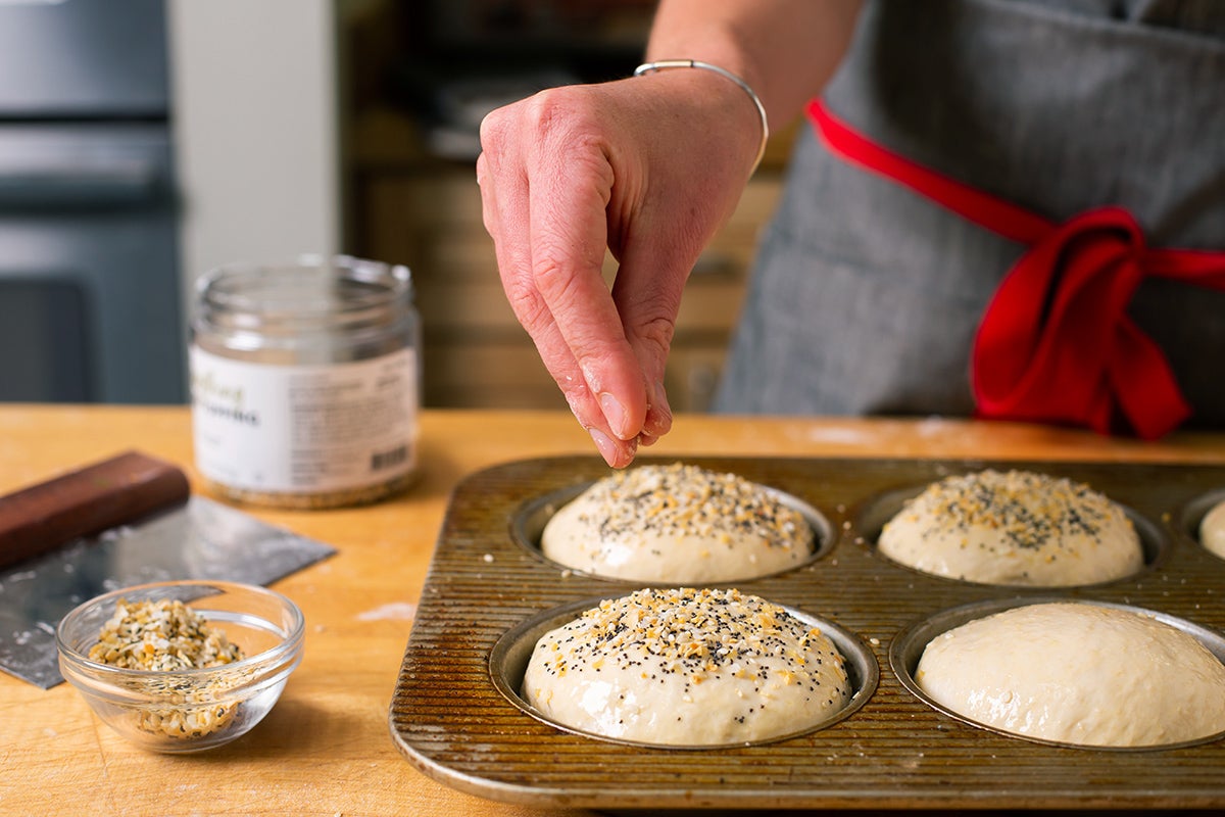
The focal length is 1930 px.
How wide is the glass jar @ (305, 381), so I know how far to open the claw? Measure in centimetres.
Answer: 8.3 centimetres
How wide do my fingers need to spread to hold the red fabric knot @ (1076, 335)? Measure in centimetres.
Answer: 8.3 centimetres
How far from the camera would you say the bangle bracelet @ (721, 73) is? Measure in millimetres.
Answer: 666 millimetres
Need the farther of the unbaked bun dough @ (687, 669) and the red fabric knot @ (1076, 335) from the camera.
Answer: The red fabric knot
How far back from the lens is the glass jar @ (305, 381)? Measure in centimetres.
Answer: 68.9 centimetres
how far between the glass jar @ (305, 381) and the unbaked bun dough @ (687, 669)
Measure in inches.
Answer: 7.9 inches
